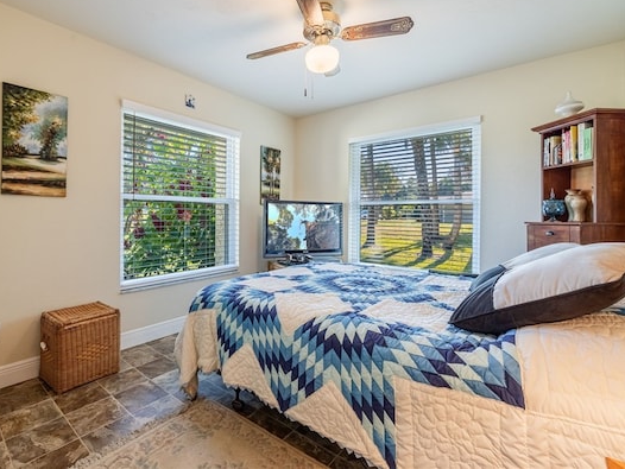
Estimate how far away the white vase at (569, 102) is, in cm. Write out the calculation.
Edge pixels: (573, 97), (557, 116)
Real span: about 18.7 cm
Apparent span = sqrt((573 - 557)^2 + (116 - 97)^2) = 25 px
Focal length: about 320 px
Depth = focal length * real span / apparent span = 320 * 18.7 / 25 = 239.4 cm
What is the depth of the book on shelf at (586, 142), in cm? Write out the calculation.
Edge pixels: (586, 126), (586, 160)
Real span: about 23.1 cm
Apparent span = 160 - 126 = 34 px
Depth = focal length * real span / apparent span = 320 * 23.1 / 34 = 217.4 cm
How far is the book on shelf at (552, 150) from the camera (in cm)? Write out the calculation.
Edge pixels: (552, 135), (552, 165)
Real span: about 23.5 cm
Apparent span = 165 - 135 = 30 px
Depth = focal length * real span / apparent span = 320 * 23.5 / 30 = 250.7 cm
